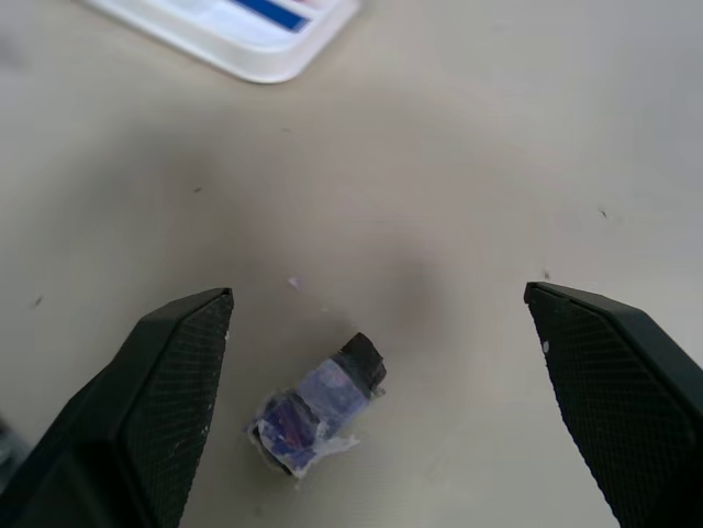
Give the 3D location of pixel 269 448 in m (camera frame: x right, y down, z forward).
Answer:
(-0.020, 0.049, 0.116)

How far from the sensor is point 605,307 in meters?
0.077

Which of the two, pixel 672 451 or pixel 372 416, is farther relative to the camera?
pixel 372 416

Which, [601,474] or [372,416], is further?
[372,416]

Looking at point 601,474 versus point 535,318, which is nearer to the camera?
point 601,474

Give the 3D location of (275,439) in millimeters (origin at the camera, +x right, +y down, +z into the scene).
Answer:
(-19, 48, 118)

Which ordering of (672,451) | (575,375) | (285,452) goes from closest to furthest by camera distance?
(672,451)
(575,375)
(285,452)

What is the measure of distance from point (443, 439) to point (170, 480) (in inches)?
3.41

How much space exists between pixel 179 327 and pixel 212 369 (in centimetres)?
1.8

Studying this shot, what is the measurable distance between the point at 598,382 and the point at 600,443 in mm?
11

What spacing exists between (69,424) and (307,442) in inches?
2.97

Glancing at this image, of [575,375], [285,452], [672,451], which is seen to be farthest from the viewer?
[285,452]

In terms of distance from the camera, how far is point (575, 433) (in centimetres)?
8.1

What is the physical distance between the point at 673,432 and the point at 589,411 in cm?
1.8

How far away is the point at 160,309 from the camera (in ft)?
0.267

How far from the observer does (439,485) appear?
12.3 cm

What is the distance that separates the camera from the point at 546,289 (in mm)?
95

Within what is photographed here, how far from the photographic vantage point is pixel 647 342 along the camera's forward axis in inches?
2.66

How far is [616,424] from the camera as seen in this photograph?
0.070m

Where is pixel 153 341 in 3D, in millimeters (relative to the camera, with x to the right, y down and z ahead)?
(-31, 12, 69)

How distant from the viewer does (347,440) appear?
13.1 centimetres

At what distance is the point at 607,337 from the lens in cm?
7.2

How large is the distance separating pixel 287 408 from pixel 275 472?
1.8 centimetres
